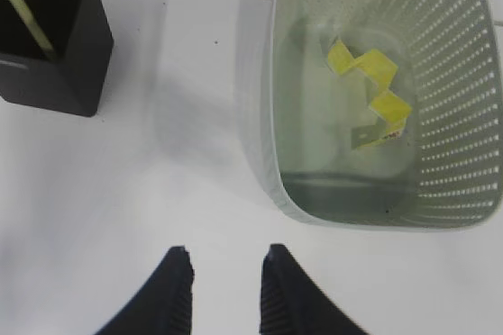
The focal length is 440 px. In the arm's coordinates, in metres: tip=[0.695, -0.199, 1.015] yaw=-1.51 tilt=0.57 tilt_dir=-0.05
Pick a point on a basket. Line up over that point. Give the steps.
Basket: pixel (438, 176)
Going straight down, the gripper lands at: (200, 238)
Gap right in the image: about 0.187 m
Gap up in the image: about 0.047 m
Image right, in the arm's axes = (cos(yaw), sin(yaw)) = (cos(-1.51), sin(-1.51)) = (0.061, -0.998)
Image up, in the arm's axes = (-sin(yaw), cos(yaw)) = (0.998, 0.061)
Move = gap right * image right + gap up * image up = 0.187 * (0.061, -0.998) + 0.047 * (0.998, 0.061) = (0.058, -0.184) m
Goal = tip + move = (0.695, -0.199) + (0.058, -0.184) = (0.753, -0.383) m
Distance to move = sqrt(0.058^2 + (-0.184)^2) = 0.193 m
Lined up already (within 0.02 m)? 0.193 >= 0.02, so no
